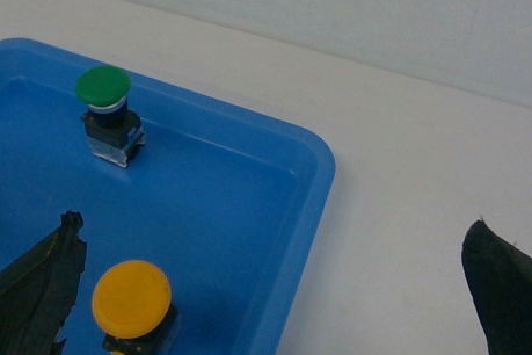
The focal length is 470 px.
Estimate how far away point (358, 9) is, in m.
0.468
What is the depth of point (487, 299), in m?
0.092
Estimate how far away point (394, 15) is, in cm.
45.9
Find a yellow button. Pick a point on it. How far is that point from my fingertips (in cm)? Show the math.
Where the fingertips would meet: at (271, 241), depth ≈ 10.1 cm
Yellow button: at (132, 297), depth ≈ 22.5 cm
Ahead = object depth - fingertip depth = 22.5 - 10.1 = 12.4 cm
Right of the fingertips ≈ -5.6 cm
Down from the fingertips ≈ 5.5 cm
Total distance = √(ahead² + right² + down²) = √(12.4² + (-5.6)² + 5.5²) = 14.7 cm
